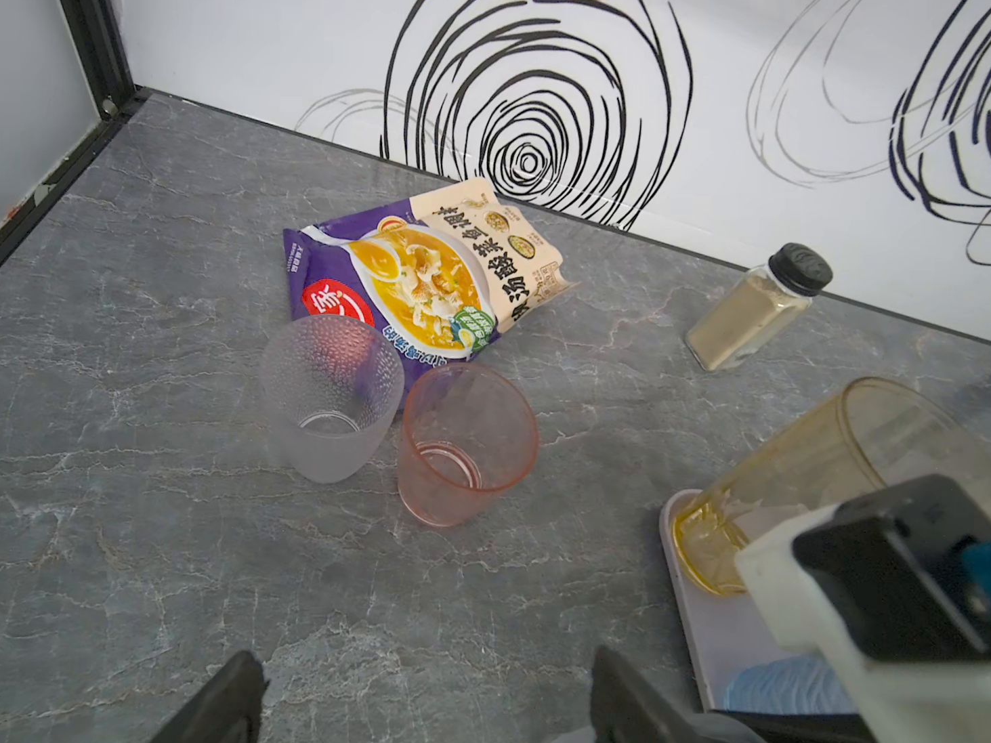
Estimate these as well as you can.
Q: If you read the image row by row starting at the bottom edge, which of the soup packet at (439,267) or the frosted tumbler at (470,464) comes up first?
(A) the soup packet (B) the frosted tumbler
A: B
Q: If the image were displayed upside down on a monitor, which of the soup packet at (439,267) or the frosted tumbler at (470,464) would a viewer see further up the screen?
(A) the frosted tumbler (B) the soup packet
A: A
